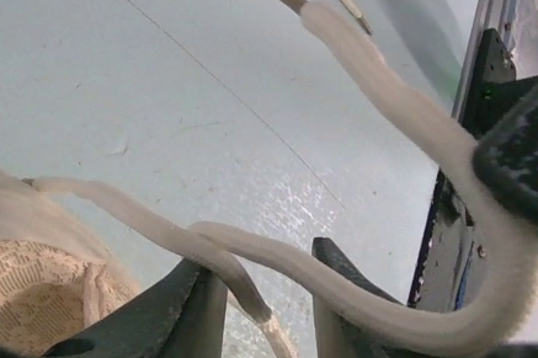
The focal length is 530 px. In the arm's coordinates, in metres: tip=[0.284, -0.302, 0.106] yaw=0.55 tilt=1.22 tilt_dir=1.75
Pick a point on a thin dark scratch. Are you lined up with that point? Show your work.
Thin dark scratch: pixel (303, 163)
Where the gripper would land if lowered straight down: (97, 258)
Offset right in the image ≈ 0.129 m
Offset up in the image ≈ 0.062 m
Image right, in the arm's axes = (cos(yaw), sin(yaw)) = (cos(0.55), sin(0.55)) = (0.853, 0.523)
Image up, in the arm's axes = (-sin(yaw), cos(yaw)) = (-0.523, 0.853)
Move = offset right · image right + offset up · image up = 0.129 · (0.853, 0.523) + 0.062 · (-0.523, 0.853) = (0.078, 0.120) m
Target = tip + move = (0.284, -0.302) + (0.078, 0.120) = (0.362, -0.182) m
Distance to move = √(0.078² + 0.120²) = 0.143 m
Lined up (within 0.02 m)? 0.143 ≥ 0.02, so no
